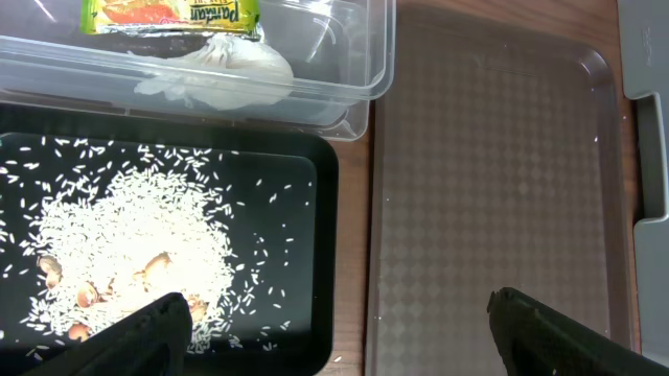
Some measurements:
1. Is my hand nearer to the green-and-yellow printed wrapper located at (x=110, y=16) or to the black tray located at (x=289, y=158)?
The black tray
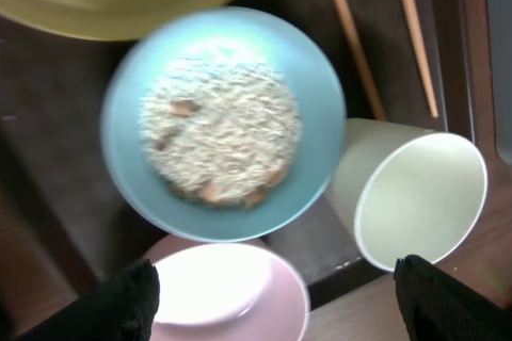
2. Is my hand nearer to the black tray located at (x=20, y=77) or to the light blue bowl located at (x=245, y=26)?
The light blue bowl
